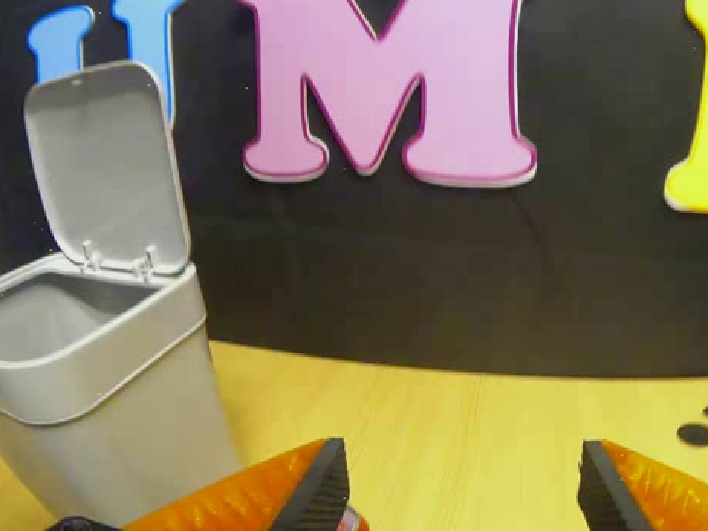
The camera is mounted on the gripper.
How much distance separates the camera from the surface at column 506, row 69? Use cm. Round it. around 45 cm
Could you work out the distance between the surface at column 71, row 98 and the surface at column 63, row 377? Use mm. around 260 mm
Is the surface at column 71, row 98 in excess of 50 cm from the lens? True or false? false
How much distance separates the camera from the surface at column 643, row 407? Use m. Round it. around 0.55 m
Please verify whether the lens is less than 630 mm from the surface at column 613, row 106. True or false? true
